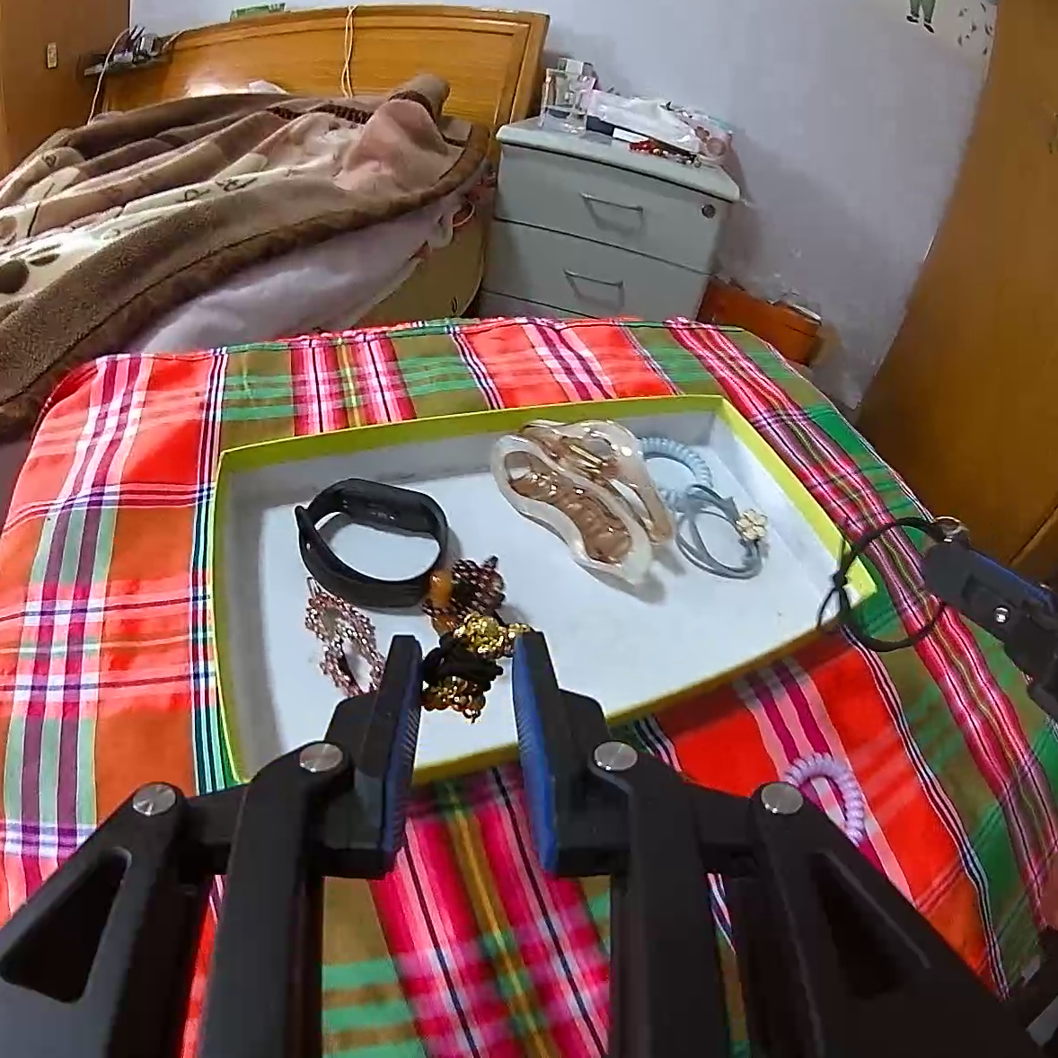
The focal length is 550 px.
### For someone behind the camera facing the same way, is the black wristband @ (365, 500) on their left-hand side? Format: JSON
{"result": "yes"}

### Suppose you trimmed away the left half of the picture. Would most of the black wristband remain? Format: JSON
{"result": "no"}

